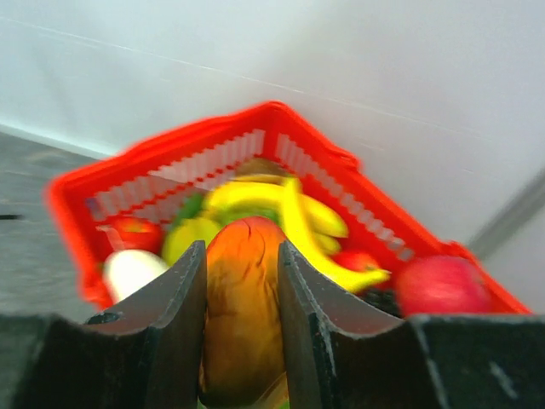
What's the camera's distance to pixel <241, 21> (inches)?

19.4 inches

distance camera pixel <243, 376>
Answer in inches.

4.6 inches

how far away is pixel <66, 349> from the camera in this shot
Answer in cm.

3.9 centimetres

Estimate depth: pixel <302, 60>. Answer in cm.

51.1 centimetres

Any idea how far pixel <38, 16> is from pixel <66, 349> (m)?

0.696 metres

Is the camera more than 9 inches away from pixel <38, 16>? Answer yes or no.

Yes

